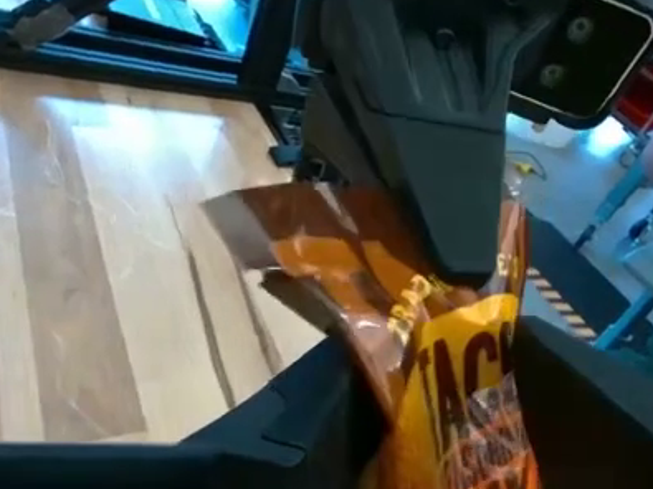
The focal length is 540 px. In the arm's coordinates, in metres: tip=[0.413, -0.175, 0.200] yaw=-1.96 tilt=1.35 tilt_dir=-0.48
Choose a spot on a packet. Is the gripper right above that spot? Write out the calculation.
Packet: pixel (452, 470)
Going straight down, the gripper lands at: (434, 335)
Error right in the image ≈ 0.003 m
Error up in the image ≈ -0.028 m
Image right, in the arm's axes = (cos(yaw), sin(yaw)) = (cos(-1.96), sin(-1.96)) = (-0.379, -0.925)
Image up, in the arm's axes = (-sin(yaw), cos(yaw)) = (0.925, -0.379)
Move = error right * image right + error up * image up = 0.003 * (-0.379, -0.925) + (-0.028) * (0.925, -0.379) = (-0.027, 0.008) m
New position = tip + move = (0.413, -0.175) + (-0.027, 0.008) = (0.386, -0.167) m
Length of the move = sqrt((-0.027)^2 + 0.008^2) = 0.028 m
Lined up (within 0.02 m)? 0.028 >= 0.02, so no
